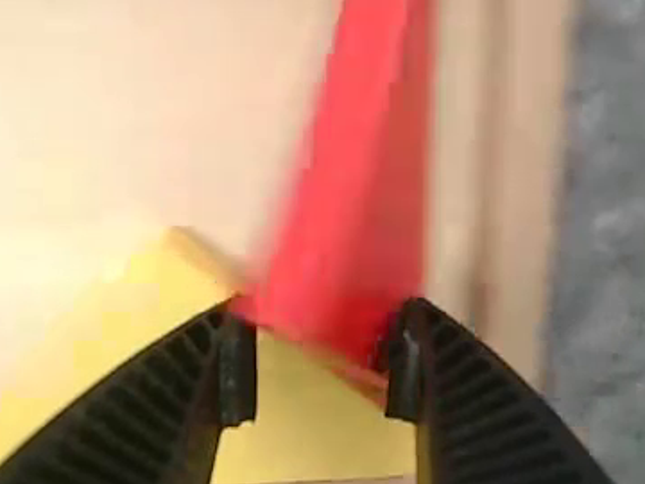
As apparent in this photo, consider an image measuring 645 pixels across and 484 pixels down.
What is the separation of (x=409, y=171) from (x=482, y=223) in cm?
2.0

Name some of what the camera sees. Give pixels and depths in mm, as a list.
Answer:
- yellow triangle (111, 327): 148 mm

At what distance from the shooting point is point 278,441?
0.508ft

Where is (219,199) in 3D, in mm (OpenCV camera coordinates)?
(-18, -7, 142)

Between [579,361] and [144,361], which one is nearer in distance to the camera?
[144,361]

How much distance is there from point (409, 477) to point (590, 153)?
71 millimetres

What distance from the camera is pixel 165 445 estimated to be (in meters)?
0.097

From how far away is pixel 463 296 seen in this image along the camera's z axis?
0.508ft

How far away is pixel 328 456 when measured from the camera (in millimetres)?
158

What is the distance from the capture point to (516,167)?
0.466 ft

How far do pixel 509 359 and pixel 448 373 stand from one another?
4.7cm

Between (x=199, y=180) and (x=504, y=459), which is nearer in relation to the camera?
(x=504, y=459)

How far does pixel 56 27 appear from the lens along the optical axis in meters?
0.126

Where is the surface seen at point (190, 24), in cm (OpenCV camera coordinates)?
(-2.1, -3.5, 12.8)

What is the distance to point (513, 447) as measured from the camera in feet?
0.319

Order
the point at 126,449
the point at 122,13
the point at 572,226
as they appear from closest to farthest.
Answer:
the point at 126,449 < the point at 122,13 < the point at 572,226

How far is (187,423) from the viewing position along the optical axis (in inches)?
3.95

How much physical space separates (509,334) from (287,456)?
47 mm
